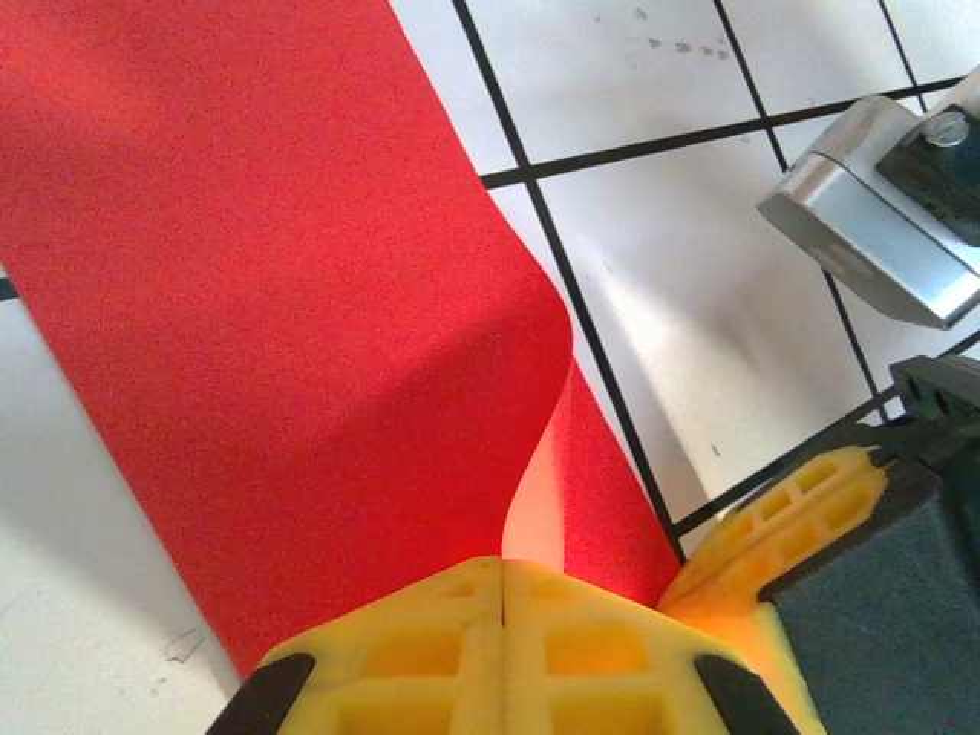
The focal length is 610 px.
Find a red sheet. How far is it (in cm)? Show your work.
Location: (308, 337)
Opposite edges: (71, 381), (463, 155)
Size in the image = √((463 - 71)² + (381 - 155)²) = 452 px
Real size ≈ 9.6 cm
Distance = focal length × real size / size in the image = 610 × 9.6 / 452 = 13.0 cm
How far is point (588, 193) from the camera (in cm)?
16.4
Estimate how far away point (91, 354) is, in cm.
10.8
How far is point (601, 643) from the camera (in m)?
0.072
